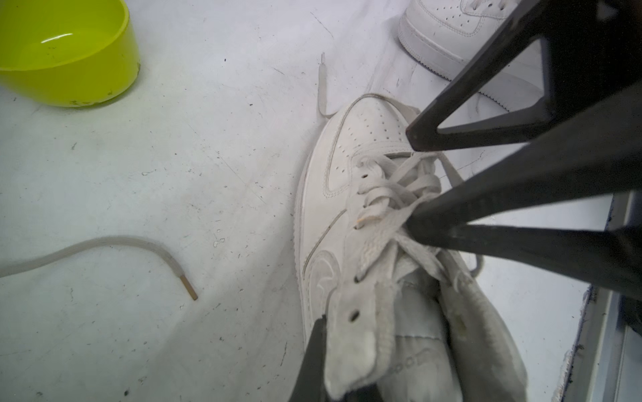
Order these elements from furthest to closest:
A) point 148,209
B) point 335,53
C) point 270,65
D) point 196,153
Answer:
1. point 335,53
2. point 270,65
3. point 196,153
4. point 148,209

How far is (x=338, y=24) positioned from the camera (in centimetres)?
31.0

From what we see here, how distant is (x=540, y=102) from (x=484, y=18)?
21.4 cm

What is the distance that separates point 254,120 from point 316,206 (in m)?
0.125

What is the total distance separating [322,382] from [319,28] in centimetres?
35.2

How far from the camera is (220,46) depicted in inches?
9.95

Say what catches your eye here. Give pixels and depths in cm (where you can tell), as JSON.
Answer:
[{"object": "shoe", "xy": [347, 166], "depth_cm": 14.5}, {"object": "table", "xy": [173, 174], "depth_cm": 18.3}, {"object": "green bowl", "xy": [66, 52]}]

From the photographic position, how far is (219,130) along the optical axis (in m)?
0.208

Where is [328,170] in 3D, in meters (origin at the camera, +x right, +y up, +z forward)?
(-0.001, 0.020, 0.155)

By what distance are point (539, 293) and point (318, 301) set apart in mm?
208

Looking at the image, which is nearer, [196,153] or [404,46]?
[196,153]

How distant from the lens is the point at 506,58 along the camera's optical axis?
0.300 ft

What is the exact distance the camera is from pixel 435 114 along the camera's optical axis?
0.111 metres

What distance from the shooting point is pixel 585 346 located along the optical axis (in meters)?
0.186

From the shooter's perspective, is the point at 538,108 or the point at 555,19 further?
the point at 538,108

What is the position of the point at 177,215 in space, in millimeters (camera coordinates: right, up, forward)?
(-116, -10, 171)

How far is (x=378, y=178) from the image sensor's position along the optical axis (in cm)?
11.9

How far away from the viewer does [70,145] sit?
0.178 meters
